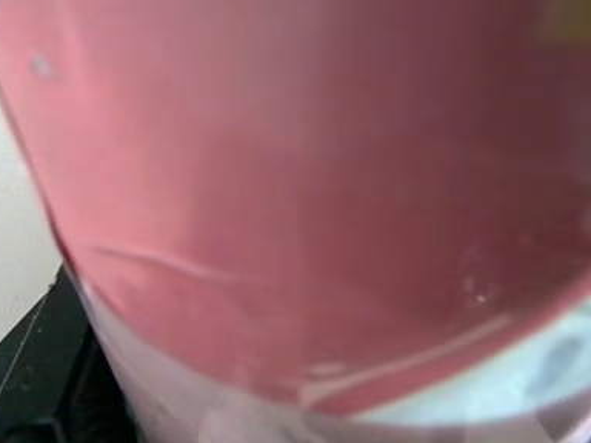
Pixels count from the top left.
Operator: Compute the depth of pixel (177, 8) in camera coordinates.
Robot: Approximately 0.052 meters
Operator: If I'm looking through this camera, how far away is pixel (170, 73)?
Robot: Approximately 0.053 meters
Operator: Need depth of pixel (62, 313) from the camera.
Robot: Approximately 0.071 meters
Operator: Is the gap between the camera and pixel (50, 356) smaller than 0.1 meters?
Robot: Yes
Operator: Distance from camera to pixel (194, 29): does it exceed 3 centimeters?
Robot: Yes
